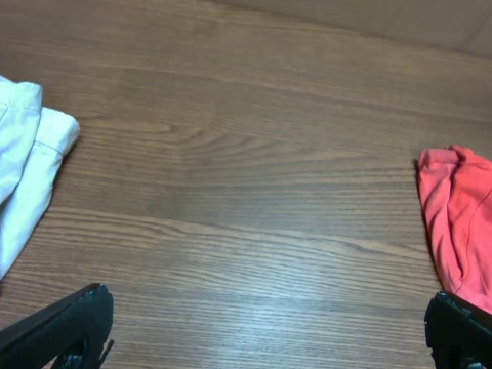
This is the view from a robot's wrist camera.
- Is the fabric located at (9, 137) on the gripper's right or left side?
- Left.
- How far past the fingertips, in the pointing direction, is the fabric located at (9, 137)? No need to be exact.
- Around 224 mm.
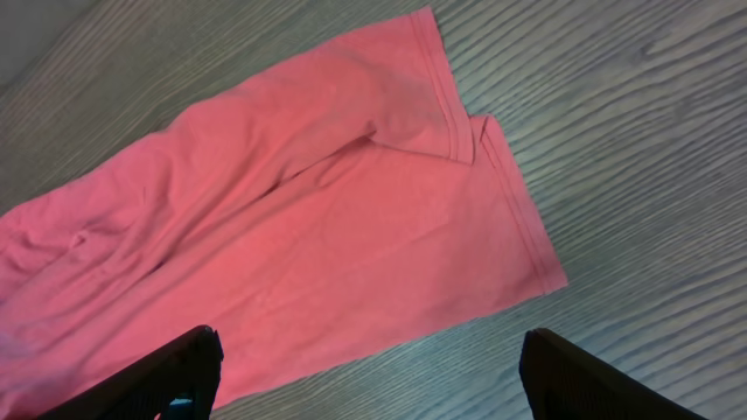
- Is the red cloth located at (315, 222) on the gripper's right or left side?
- Left.
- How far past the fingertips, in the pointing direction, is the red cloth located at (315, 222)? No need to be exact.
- Around 233 mm.
